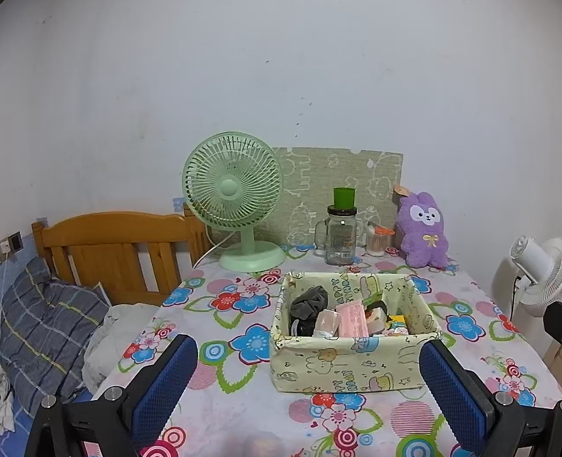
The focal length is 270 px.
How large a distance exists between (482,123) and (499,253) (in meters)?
0.46

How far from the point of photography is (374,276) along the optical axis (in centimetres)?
38.4

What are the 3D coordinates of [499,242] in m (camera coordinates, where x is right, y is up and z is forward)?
(0.758, -0.025, 0.709)

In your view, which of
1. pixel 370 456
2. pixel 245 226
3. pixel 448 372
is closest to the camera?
pixel 448 372

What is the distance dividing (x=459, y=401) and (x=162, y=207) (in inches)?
34.39

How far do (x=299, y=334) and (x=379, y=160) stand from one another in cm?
55.2

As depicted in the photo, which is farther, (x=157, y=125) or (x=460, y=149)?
(x=157, y=125)

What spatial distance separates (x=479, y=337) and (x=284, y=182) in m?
0.61

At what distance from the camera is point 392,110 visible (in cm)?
65.3

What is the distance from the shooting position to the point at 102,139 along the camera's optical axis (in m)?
0.75

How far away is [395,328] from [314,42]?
2.402 feet

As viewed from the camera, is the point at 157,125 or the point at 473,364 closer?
the point at 473,364

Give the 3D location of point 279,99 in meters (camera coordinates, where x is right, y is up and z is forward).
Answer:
(-0.012, 0.358, 0.682)

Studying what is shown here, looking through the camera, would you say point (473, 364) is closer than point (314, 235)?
Yes

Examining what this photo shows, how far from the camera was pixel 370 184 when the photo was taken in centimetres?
72.4

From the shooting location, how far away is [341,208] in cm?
61.8

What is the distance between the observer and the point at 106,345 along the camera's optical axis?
0.47 m

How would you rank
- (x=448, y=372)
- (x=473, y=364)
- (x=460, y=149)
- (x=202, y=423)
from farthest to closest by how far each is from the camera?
1. (x=460, y=149)
2. (x=473, y=364)
3. (x=202, y=423)
4. (x=448, y=372)

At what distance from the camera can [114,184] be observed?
31.23 inches

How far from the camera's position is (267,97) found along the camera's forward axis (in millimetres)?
682

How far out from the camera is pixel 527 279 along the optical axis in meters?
0.57

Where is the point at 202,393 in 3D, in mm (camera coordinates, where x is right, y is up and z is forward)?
(-109, -209, 290)

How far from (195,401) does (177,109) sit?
0.75m
